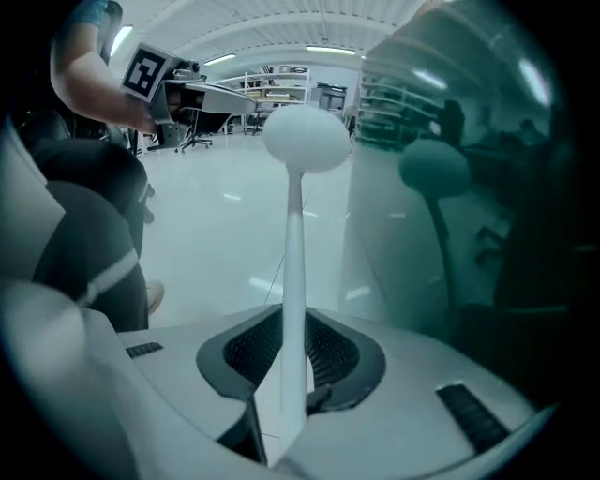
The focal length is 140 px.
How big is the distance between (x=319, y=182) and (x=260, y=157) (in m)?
0.876

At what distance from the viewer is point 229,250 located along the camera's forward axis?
48.8 cm

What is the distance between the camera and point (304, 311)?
0.106 m

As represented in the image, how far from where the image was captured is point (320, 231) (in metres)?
0.631

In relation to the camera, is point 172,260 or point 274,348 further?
point 172,260

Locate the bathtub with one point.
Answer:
(450, 187)

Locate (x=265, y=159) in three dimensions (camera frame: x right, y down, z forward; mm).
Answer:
(-340, -793, 1403)

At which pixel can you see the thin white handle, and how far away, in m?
(293, 272), 0.118 m

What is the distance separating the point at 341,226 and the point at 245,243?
45.0 cm

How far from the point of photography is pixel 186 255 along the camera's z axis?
44.3 centimetres

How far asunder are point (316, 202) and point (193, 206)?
70.2 centimetres

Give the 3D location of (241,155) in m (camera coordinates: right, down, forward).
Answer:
(-0.671, -0.940, 1.506)

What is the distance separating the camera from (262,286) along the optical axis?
0.400m

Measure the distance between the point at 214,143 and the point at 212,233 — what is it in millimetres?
2526

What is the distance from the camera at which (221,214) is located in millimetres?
645

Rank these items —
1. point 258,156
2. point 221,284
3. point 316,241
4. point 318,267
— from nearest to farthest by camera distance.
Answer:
point 221,284 → point 318,267 → point 316,241 → point 258,156

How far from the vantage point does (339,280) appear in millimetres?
450

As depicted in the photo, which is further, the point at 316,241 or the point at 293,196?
the point at 316,241

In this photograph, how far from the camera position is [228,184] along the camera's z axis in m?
0.896
